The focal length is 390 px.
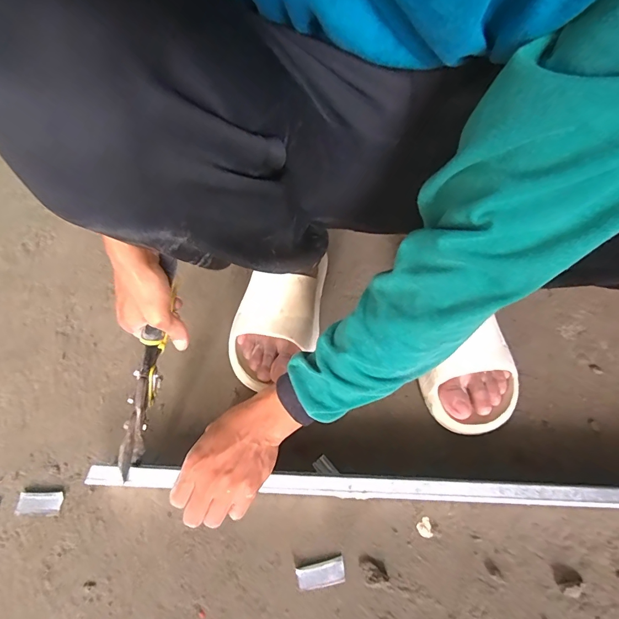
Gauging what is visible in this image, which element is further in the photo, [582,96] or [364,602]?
[364,602]

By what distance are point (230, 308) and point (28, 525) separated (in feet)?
1.074

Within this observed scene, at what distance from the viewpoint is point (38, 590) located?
0.383m

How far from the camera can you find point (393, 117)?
31.1 cm

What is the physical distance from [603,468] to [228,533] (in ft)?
1.364

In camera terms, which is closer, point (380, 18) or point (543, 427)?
point (380, 18)

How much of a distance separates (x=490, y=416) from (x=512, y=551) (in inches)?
5.26

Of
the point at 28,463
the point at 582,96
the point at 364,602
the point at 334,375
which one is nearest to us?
the point at 582,96

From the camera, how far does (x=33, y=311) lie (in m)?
0.558

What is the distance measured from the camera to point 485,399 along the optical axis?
458 mm

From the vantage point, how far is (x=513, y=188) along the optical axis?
0.692 feet

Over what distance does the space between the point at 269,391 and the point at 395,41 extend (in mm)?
305

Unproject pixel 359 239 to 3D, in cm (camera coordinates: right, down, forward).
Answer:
(8.2, -11.5, 64.6)

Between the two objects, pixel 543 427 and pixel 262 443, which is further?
pixel 543 427

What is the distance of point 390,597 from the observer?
1.237ft

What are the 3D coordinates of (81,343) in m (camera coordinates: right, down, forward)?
(-0.308, 0.046, 0.533)

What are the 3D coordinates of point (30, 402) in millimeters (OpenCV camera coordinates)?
(-347, 116, 489)

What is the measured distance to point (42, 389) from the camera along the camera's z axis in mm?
498

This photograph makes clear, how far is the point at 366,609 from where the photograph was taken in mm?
373

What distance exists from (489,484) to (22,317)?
627 mm

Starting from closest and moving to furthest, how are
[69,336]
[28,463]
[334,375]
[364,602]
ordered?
[334,375] < [364,602] < [28,463] < [69,336]

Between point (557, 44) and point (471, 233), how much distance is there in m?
0.099

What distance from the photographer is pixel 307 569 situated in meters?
0.392
